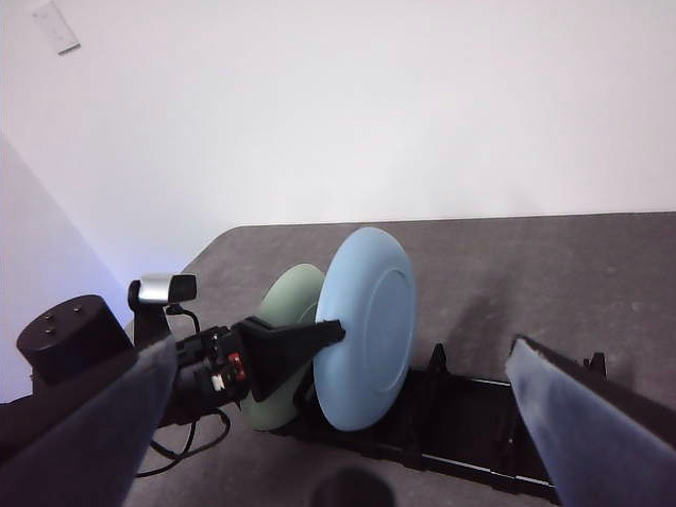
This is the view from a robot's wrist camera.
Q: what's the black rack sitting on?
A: The black rack is sitting on the grey table.
Q: Please give distance of the blue plate seen at 368,327 from the rack seen at 465,429. (Unit: cm)
A: 18.8
Q: Between the surface at 222,255 and the surface at 436,265, how far is it? (Unit: cm)
A: 50.1
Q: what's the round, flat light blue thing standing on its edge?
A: It's a plate.
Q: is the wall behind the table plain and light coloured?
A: Yes, it's plain and whitish.
Q: The blue plate seen at 368,327 — depth? (Unit: cm)
A: 42.7
Q: Distance, the surface at 534,114 to the surface at 127,273? (Unit: cm)
A: 127.3
